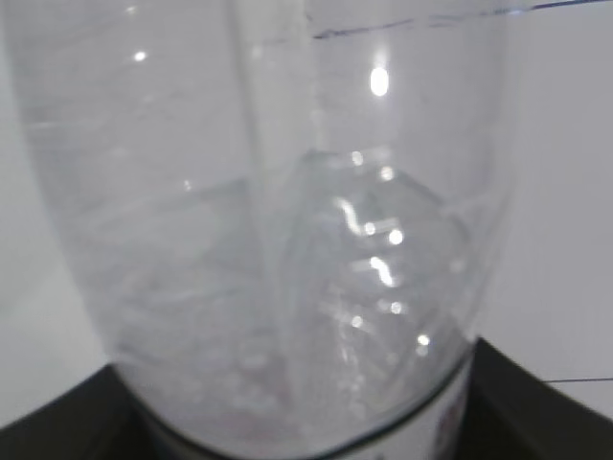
the spot at (559, 187) depth value (mm)	327
Euclidean distance the spot at (585, 290) to the spot at (544, 14) (mm)	193
the spot at (545, 175) camera depth (mm)	329
